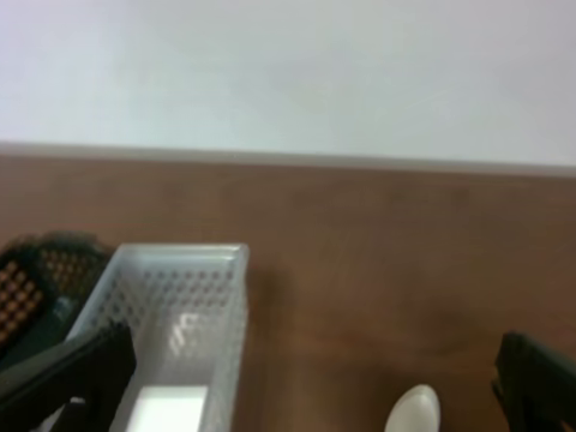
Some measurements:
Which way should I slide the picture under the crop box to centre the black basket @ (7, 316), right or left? right
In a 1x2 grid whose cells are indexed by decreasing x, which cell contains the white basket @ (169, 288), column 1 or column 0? column 1
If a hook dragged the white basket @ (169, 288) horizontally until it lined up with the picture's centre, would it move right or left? right
